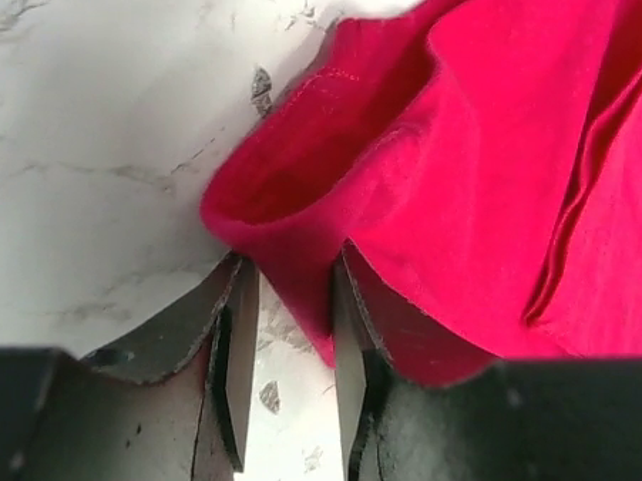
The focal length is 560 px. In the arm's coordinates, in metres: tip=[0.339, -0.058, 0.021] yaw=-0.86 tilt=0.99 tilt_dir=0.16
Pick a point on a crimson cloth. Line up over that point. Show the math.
Crimson cloth: at (523, 143)
Where the gripper would land: (292, 253)
Error right in the picture ≈ 0.097 m
Error up in the picture ≈ 0.029 m
Picture right, in the arm's axes = (cos(yaw), sin(yaw)) = (cos(-0.86), sin(-0.86)) = (0.652, -0.758)
Picture up, in the arm's axes = (-sin(yaw), cos(yaw)) = (0.758, 0.652)
Move = error right × picture right + error up × picture up = 0.097 × (0.652, -0.758) + 0.029 × (0.758, 0.652) = (0.085, -0.055) m
Goal = tip + move = (0.339, -0.058) + (0.085, -0.055) = (0.424, -0.113) m
Distance to move = √(0.085² + (-0.055)²) = 0.101 m
Lined up already (within 0.02 m)? 0.101 ≥ 0.02, so no
